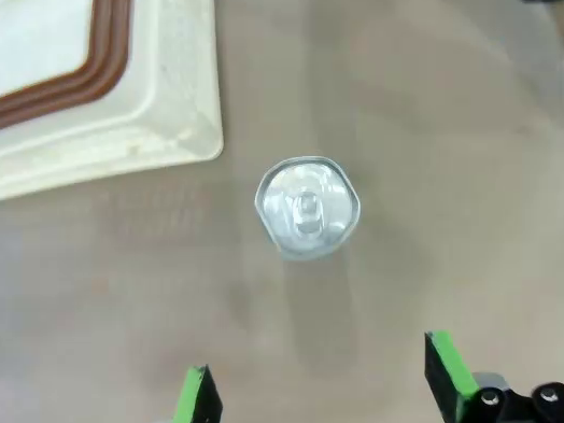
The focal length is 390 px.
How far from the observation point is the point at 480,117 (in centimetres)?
31.9

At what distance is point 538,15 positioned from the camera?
315 millimetres

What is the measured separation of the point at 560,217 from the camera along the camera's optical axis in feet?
1.028

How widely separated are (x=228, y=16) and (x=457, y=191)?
0.862 feet

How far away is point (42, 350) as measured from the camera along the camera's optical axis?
1.127 ft

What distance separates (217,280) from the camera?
0.332m

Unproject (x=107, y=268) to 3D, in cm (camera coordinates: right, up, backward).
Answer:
(-16.4, -5.2, -33.8)

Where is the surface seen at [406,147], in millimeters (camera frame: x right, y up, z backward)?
(107, 56, -323)

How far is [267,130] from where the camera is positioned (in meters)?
0.330

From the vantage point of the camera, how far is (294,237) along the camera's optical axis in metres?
0.195

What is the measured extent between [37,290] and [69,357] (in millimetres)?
77

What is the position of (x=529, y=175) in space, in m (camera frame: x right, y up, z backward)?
(0.232, 0.036, -0.316)

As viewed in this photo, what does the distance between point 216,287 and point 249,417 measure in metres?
0.129

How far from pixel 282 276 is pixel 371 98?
17.3 cm

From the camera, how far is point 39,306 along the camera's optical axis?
343mm

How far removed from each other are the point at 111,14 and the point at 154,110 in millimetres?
54

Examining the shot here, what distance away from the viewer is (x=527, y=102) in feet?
1.037

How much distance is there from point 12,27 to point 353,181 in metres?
0.421
